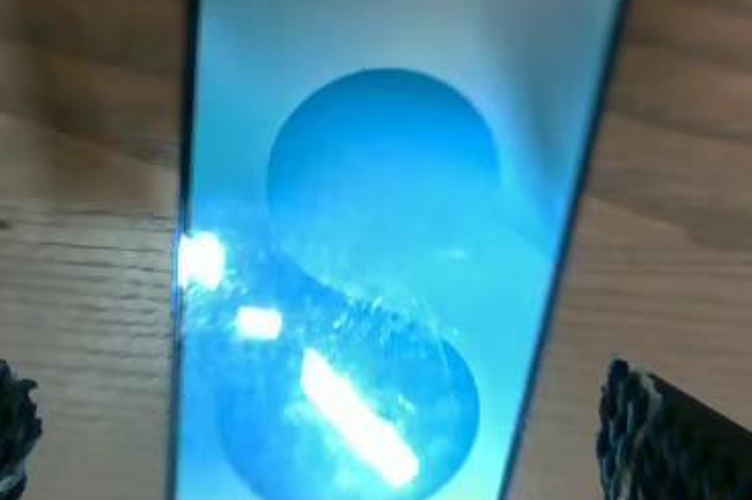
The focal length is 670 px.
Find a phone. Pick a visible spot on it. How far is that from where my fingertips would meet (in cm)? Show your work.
Where the fingertips would meet: pixel (315, 408), depth ≈ 9.5 cm
Phone: pixel (405, 23), depth ≈ 11.3 cm
Ahead = object depth − fingertip depth = 11.3 − 9.5 = 1.8 cm
Right of the fingertips ≈ 1.5 cm
Down from the fingertips ≈ -5.9 cm
Total distance = √(ahead² + right² + down²) = √(1.8² + 1.5² + (-5.9)²) = 6.3 cm
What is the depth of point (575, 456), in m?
0.154
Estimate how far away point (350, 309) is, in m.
0.130
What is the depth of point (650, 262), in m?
0.139
